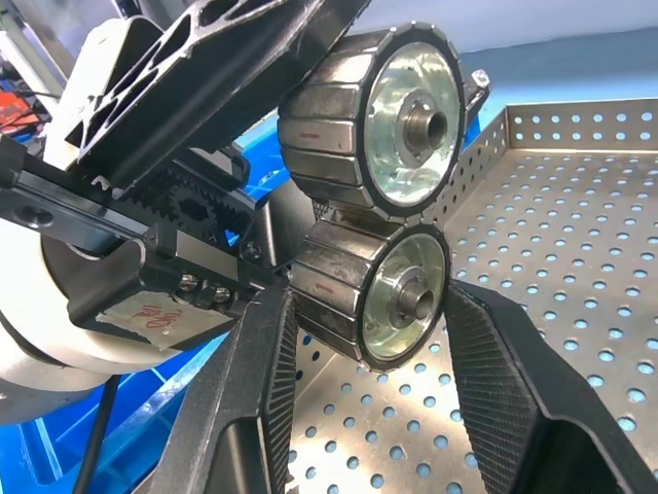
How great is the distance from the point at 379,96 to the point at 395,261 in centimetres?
3.7

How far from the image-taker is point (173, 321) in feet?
0.37

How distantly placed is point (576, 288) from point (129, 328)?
0.22 m

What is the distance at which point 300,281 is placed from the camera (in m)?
0.10

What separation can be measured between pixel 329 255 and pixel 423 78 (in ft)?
0.14

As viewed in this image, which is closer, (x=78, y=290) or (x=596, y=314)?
(x=78, y=290)

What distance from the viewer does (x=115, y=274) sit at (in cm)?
9.5

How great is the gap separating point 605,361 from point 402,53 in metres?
0.18

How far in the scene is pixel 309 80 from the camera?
0.252 feet

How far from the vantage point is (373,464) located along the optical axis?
18.7 cm

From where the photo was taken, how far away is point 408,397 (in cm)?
20.6

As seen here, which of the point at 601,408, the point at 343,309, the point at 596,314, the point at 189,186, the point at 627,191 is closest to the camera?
the point at 601,408

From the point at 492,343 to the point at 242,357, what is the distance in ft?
0.15

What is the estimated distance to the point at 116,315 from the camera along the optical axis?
0.10m

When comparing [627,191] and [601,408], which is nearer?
[601,408]

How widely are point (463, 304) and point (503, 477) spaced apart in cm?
3.6

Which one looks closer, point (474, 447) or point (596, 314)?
point (474, 447)

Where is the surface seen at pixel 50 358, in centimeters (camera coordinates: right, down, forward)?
(-8.4, 3.3, 12.3)

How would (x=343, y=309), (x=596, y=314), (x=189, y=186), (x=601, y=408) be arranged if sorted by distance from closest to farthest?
(x=601, y=408), (x=343, y=309), (x=189, y=186), (x=596, y=314)

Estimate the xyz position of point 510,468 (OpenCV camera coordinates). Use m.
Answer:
(0.030, 0.036, 0.066)

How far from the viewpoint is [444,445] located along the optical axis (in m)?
0.18

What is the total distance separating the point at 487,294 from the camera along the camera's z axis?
90 mm

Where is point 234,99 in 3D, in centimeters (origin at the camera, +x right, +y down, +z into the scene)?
(-1.7, -2.8, 7.7)
